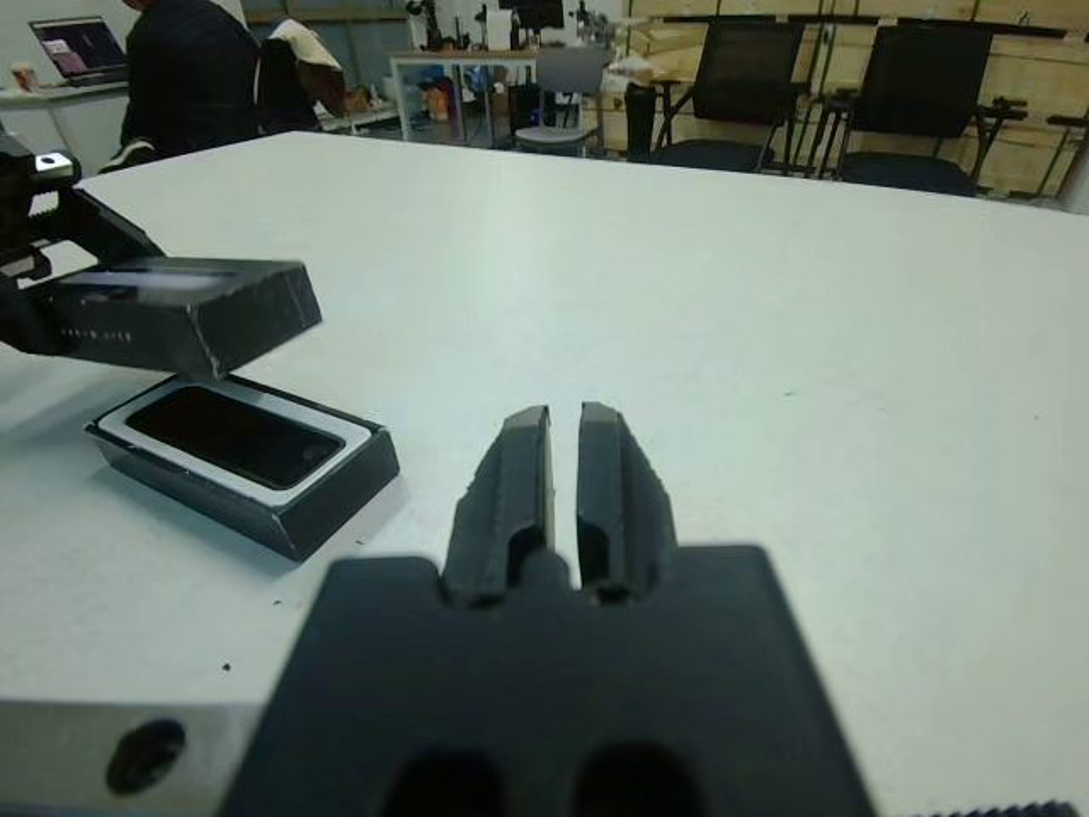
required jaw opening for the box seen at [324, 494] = 0.05 metres.
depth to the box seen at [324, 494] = 0.16 metres.
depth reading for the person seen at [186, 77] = 1.40 metres.
